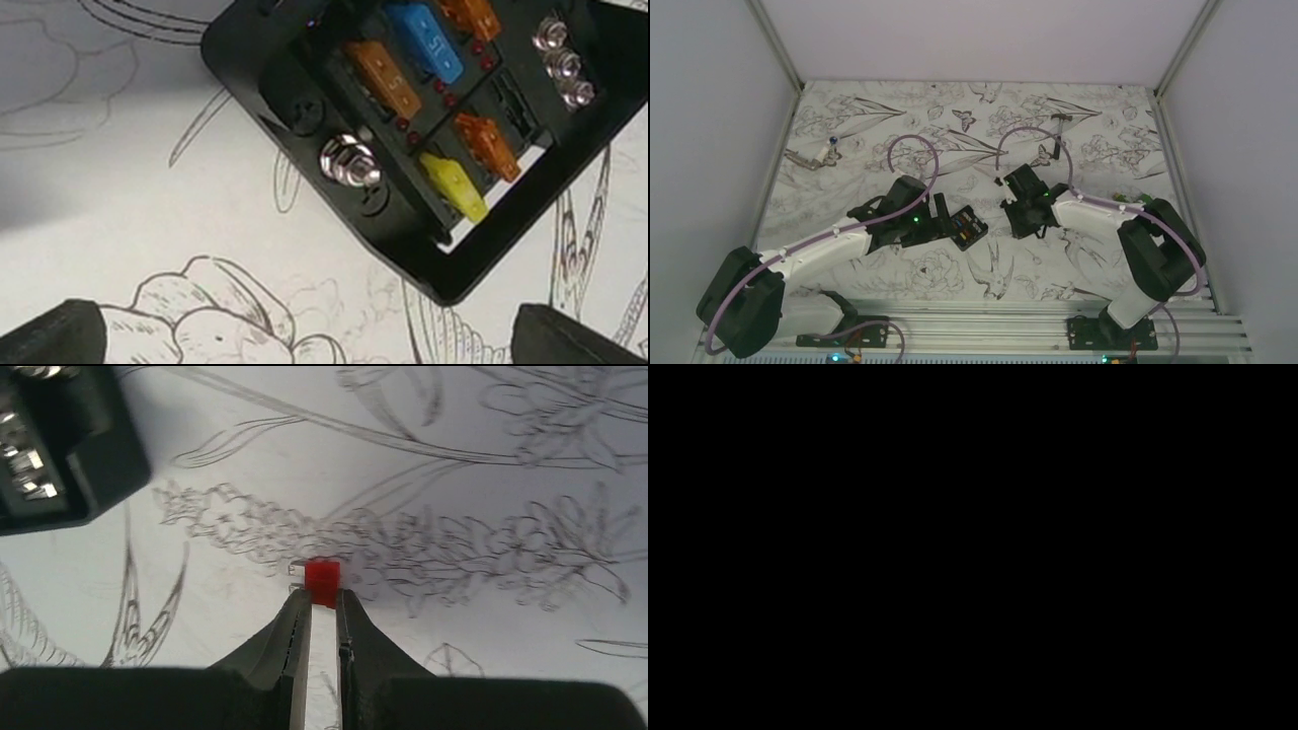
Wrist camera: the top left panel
Depth estimate for the black open box located at (444, 41), please.
[A] 417mm
[B] 163mm
[C] 261mm
[D] 666mm

B

left or right of the jaws: the black open box located at (444, 41)
[A] left
[B] right

B

